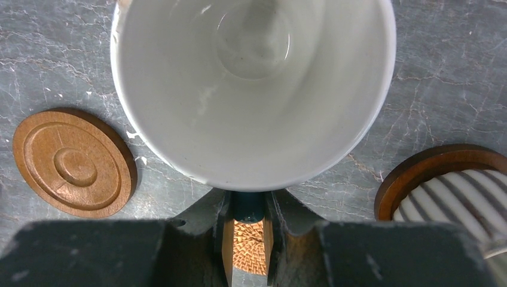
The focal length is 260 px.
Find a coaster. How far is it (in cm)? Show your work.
Location: (73, 155)
Opposite edges: (19, 125), (129, 198)
Size in pixels = sqrt((129 - 19)^2 + (198 - 125)^2) = 132 px
Real size: about 10.9 cm
Distance from the camera = focal length * real size / size in pixels = 260 * 10.9 / 132 = 21.5 cm
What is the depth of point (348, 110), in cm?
8.7
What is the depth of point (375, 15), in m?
0.074
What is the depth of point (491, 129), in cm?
18.7
